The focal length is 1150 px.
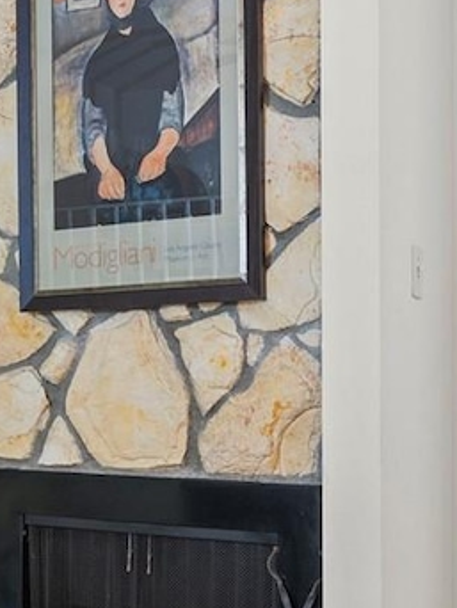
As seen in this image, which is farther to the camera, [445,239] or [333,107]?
[445,239]

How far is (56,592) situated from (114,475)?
363 mm

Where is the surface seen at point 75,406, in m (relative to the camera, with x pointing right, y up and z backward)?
(-0.38, -0.25, -2.83)

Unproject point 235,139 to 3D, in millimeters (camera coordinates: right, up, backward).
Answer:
(13, 370, -2634)

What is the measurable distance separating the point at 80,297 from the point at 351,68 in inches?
33.4

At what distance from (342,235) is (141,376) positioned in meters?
0.61

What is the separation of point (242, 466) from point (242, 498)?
71mm

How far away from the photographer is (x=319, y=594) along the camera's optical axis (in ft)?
8.15

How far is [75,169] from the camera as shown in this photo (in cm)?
283

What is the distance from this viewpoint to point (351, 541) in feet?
7.96

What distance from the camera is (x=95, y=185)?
2.80 meters

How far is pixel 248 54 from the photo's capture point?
8.60ft

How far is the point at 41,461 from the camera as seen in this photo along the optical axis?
286 centimetres

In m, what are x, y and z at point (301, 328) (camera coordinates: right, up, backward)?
(0.16, -0.05, -2.57)

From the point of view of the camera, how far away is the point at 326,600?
245 cm

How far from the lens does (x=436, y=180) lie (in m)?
2.85

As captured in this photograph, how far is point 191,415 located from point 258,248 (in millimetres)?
418

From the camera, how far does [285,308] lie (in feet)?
8.49

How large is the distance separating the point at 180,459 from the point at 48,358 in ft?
1.46
